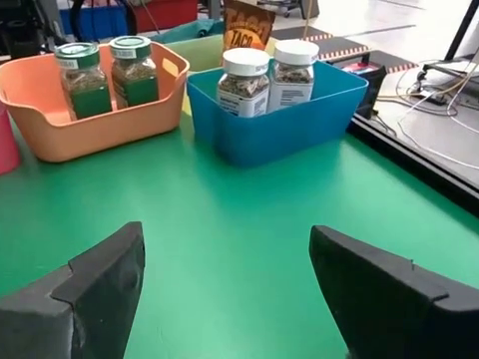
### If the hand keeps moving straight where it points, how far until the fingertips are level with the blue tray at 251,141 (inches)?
8.8 inches or so.

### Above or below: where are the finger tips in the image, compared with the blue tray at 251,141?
The finger tips appear below the blue tray at 251,141 in the image.

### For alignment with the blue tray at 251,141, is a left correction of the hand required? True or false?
false

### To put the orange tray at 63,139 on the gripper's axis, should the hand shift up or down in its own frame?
To aim directly at the orange tray at 63,139, the end effector must shift, in its own frame, down.

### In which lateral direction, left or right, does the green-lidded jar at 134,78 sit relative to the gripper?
The green-lidded jar at 134,78? left.

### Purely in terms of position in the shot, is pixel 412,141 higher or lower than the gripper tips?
In the shot, pixel 412,141 appears higher than the gripper tips.

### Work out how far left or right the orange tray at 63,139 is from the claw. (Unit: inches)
It's 6.0 inches to the left.

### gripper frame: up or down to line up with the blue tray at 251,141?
For pointing at the blue tray at 251,141, the required vertical shift in the gripper frame is down.

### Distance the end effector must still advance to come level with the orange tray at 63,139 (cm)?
Something like 23.4 centimeters.

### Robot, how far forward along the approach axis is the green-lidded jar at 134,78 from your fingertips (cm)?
Approx. 27.0 centimeters.

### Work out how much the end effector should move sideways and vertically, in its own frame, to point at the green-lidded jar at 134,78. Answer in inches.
You'd move 3.2 inches to the left and 1.5 inches up.

